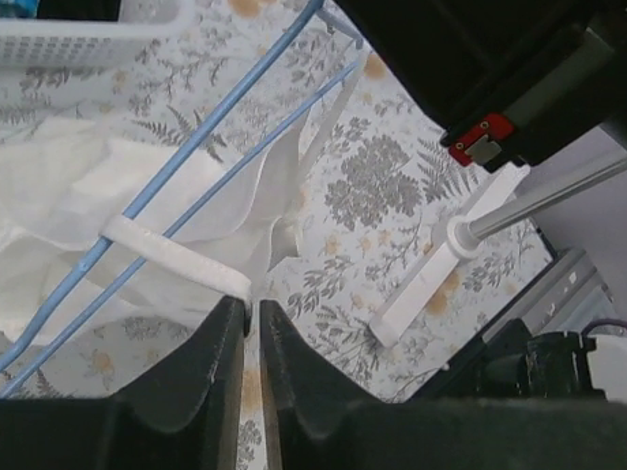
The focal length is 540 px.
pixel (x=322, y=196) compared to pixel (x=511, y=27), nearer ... Pixel (x=511, y=27)
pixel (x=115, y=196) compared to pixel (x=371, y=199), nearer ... Pixel (x=115, y=196)
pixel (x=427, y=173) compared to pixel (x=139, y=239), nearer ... Pixel (x=139, y=239)
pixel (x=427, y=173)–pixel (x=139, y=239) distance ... 56.8 cm
